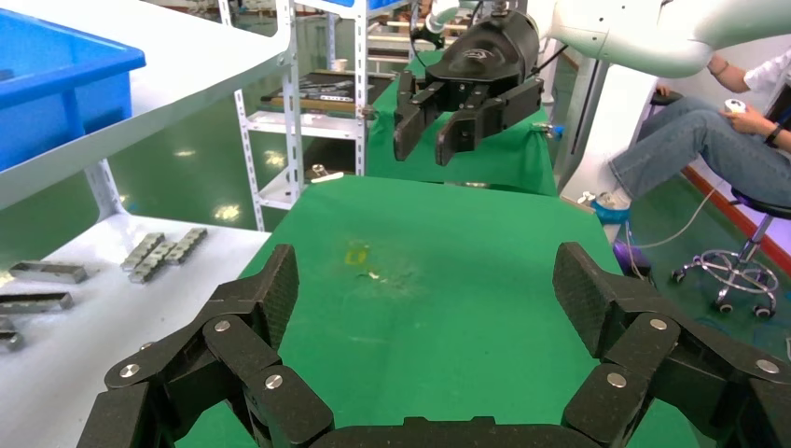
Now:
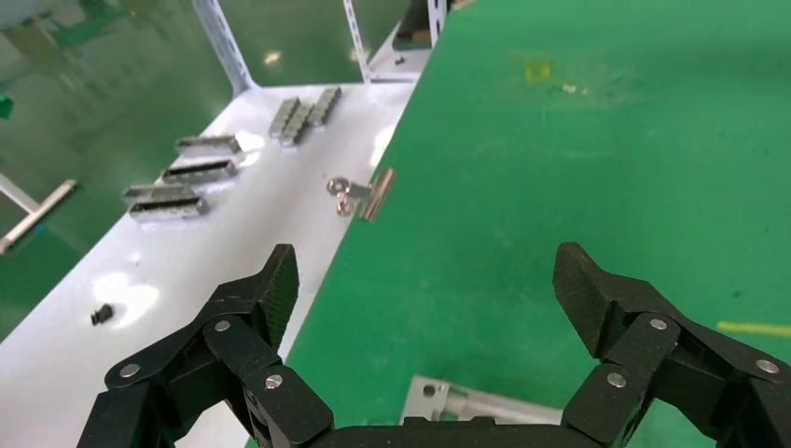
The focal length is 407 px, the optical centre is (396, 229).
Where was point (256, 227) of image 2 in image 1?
[71, 370]
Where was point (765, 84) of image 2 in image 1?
[502, 293]
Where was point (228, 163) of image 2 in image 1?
[65, 295]
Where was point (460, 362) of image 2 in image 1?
out of view
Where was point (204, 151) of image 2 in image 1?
[42, 278]
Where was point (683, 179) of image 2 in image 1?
[425, 370]
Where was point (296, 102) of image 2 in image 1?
[159, 238]
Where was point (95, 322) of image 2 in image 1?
out of view
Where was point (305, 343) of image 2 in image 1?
out of view
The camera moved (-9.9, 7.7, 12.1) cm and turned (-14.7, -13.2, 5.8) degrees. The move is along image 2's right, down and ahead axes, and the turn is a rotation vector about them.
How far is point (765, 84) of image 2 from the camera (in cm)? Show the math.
In image 1: (502, 293)
Lens distortion: small
Corrected for the turn = (502, 293) rotated by (14.7, 13.2, -5.8) degrees = (611, 172)
Disparity in x = 611 − 765 = -154 px
Pixels from centre = 611 − 396 = 215 px
Depth = (focal length × move right − pixels from centre × move ahead) / disparity = (407 × (-9.9) − 215 × 12.1) / (-154) = (-4029.3 − 2601.5) / (-154) = -6630.8 / (-154) = 43.1 cm
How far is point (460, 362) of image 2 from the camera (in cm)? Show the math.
In image 1: out of view, so can't triangulate
Estimated depth ≈ 28.2 cm
